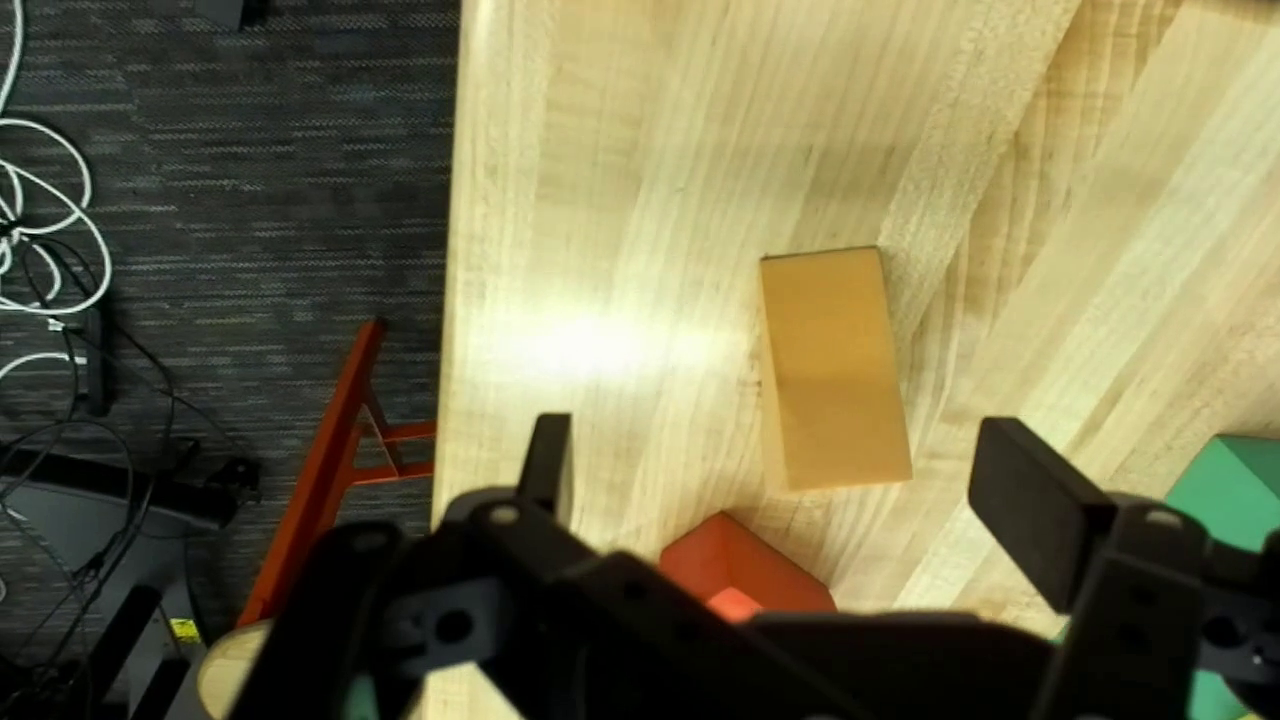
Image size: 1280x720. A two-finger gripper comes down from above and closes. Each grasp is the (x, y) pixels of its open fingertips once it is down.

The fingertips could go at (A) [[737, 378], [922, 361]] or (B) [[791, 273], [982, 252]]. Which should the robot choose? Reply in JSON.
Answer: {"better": "A", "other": "slips"}

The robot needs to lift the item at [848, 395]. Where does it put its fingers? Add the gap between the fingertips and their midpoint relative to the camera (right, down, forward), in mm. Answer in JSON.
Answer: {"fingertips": [[734, 370], [925, 347]], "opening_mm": 60, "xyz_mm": [59, 0, 232]}

